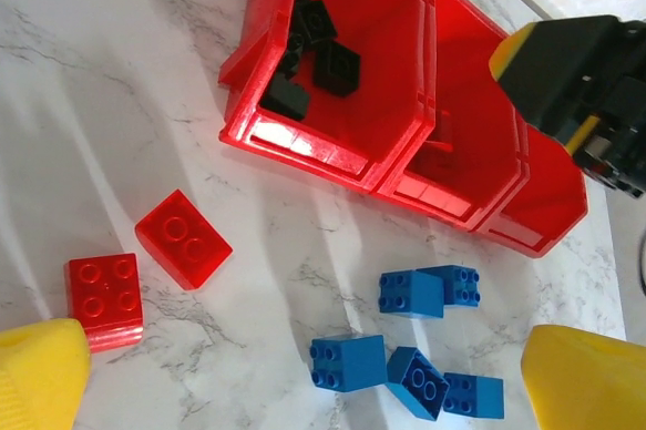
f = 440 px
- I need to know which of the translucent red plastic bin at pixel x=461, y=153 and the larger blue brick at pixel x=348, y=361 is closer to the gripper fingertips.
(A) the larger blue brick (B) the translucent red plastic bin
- A
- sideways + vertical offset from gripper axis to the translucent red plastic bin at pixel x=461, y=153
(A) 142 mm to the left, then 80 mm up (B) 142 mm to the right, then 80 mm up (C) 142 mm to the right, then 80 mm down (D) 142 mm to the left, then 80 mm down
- C
